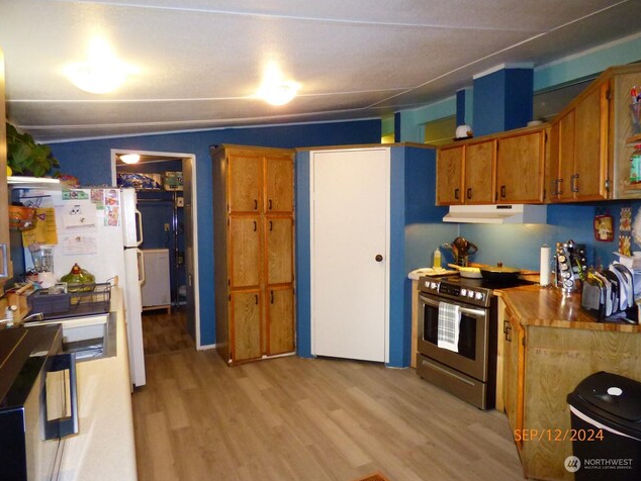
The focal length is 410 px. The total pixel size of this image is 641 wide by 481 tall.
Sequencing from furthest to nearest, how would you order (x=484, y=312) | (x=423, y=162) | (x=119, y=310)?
(x=423, y=162) > (x=484, y=312) > (x=119, y=310)

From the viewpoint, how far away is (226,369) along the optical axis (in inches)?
155

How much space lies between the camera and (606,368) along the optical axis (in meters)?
2.10

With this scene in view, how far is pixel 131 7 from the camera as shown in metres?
1.48

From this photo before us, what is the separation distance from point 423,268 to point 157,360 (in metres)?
2.85

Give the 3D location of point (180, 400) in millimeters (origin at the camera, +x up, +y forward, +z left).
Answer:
(-1280, 3254, 1118)

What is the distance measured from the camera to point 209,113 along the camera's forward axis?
360 cm

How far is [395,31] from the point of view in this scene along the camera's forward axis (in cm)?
211

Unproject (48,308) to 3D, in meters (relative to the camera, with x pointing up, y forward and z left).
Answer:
(-0.37, 2.24, 1.50)

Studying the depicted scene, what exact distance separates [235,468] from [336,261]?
2080mm

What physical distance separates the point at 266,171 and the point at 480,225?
215 centimetres

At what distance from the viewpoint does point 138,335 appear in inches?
134

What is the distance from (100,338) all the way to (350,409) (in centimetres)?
183

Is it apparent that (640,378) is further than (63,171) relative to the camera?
No

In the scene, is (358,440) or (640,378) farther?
(358,440)

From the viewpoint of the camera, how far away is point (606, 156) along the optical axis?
2.09m

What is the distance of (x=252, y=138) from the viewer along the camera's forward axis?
4.73 meters

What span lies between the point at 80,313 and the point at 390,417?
2.15m

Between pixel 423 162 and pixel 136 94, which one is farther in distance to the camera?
pixel 423 162

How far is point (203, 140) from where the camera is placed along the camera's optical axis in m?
4.52

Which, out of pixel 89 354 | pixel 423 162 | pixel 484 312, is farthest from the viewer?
pixel 423 162

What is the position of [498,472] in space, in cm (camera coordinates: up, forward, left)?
(-132, 232, -102)

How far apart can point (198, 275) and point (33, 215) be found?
6.17 feet
